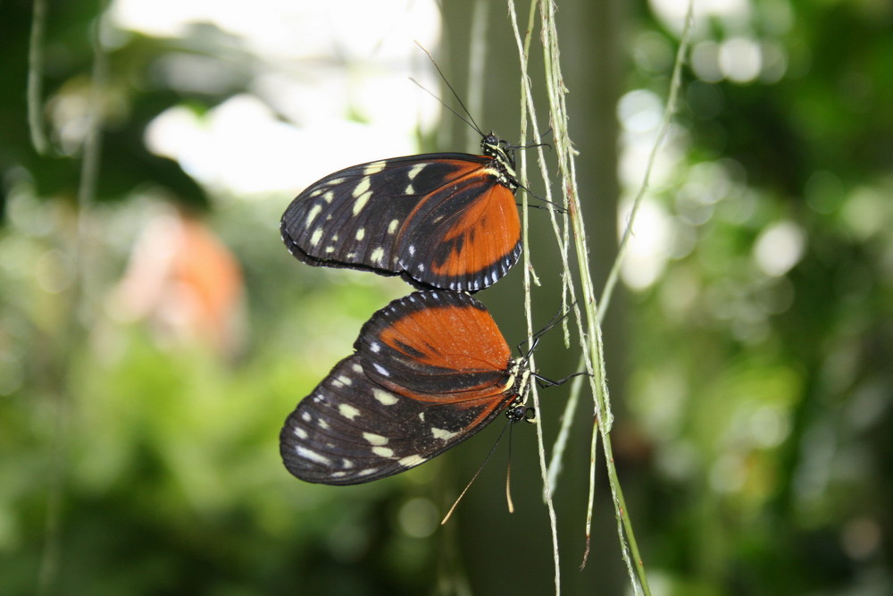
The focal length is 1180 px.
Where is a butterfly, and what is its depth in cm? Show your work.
Location: (406, 392)
Edges: (285, 464), (501, 333)
Size in the image = √((501 − 285)² + (464 − 333)²) = 253 px
True size ≈ 4.0 cm
Depth = focal length × true size ÷ size in the image = 1180 × 4.0 ÷ 253 = 18.7 cm
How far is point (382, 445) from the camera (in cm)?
19.0
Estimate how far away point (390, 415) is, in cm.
18.9
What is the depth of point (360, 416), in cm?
18.9
